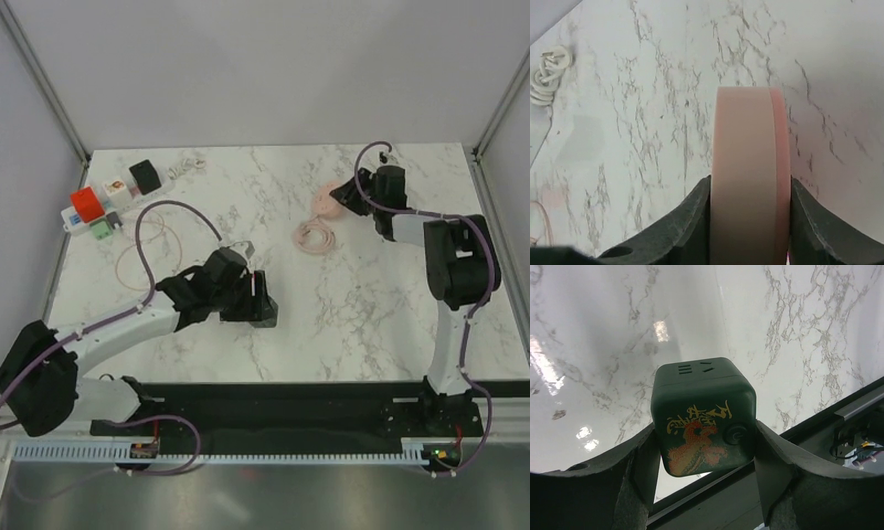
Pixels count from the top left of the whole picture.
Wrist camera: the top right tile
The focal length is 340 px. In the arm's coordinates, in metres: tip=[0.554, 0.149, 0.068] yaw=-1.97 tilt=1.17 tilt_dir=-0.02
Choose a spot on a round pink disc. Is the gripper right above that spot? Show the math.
Round pink disc: pixel (744, 207)
Spot straight below the gripper: (815, 187)
Offset right in the picture ~ 0.017 m, after correcting for the viewing angle (in raw pixels, the point is left of the landing spot)
Offset up in the picture ~ -0.008 m
Picture right, in the arm's axes = (cos(yaw), sin(yaw)) = (cos(-1.97), sin(-1.97)) = (-0.389, -0.921)
Picture up, in the arm's axes = (-sin(yaw), cos(yaw)) = (0.921, -0.389)
Move = offset right * picture right + offset up * picture up = 0.017 * (-0.389, -0.921) + (-0.008) * (0.921, -0.389) = (-0.014, -0.013) m
New position = tip + move = (0.554, 0.149) + (-0.014, -0.013) = (0.540, 0.136) m
Length of the move = sqrt((-0.014)**2 + (-0.013)**2) = 0.019 m
Lined up (within 0.02 m)? 0.019 < 0.02, so yes
